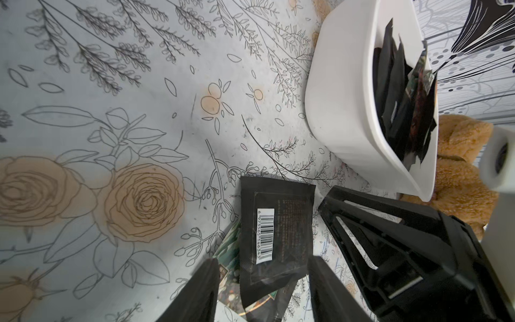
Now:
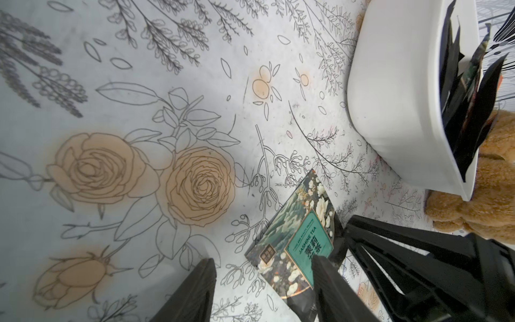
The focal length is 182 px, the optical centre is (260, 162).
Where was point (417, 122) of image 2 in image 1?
[360, 132]
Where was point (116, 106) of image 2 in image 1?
[46, 129]
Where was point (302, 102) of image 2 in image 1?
[257, 115]
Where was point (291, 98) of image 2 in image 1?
[244, 112]
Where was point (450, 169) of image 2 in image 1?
[402, 174]
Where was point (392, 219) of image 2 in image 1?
hidden
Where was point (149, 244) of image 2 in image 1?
[85, 263]
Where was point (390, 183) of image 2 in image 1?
[359, 188]
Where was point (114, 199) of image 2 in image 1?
[44, 221]
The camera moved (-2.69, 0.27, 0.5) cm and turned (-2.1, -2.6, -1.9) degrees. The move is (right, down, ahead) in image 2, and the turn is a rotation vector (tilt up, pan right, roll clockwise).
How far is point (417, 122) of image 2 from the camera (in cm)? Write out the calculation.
In image 1: (360, 132)
Lens distortion: small
Corrected for the turn = (360, 132) rotated by (2.1, 2.6, 1.9) degrees = (373, 128)
Parallax in x = 373 - 417 = -44 px
Pixels from centre = 373 - 260 = 113 px
Depth = (focal length * move right - pixels from centre * move ahead) / parallax = (182 * (-2.69) - 113 * 0.5) / (-44) = (-489.58 - 56.5) / (-44) = -546.08 / (-44) = 12.4 cm
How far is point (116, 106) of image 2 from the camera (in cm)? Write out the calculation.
In image 1: (46, 129)
Lens distortion: small
Corrected for the turn = (46, 129) rotated by (2.1, 2.6, 1.9) degrees = (64, 117)
Parallax in x = 64 - 116 = -52 px
Pixels from centre = 64 - 260 = -196 px
Depth = (focal length * move right - pixels from centre * move ahead) / parallax = (182 * (-2.69) - (-196) * 0.5) / (-52) = (-489.58 - (-98)) / (-52) = -391.58 / (-52) = 7.5 cm
